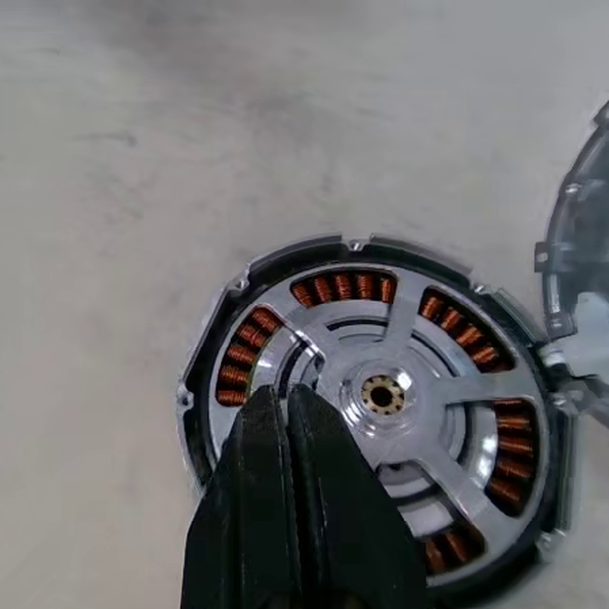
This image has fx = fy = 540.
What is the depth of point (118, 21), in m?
0.193
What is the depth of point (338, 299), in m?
0.127
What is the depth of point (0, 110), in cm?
16.8
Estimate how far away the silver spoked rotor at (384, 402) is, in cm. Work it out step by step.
Physical size ~ 7.3 cm
Edge pixels: (236, 316), (542, 494)
Apparent size = sqrt((542 - 236)**2 + (494 - 316)**2) = 354 px
Distance = focal length * physical size / apparent size = 540 * 7.3 / 354 = 11.1 cm
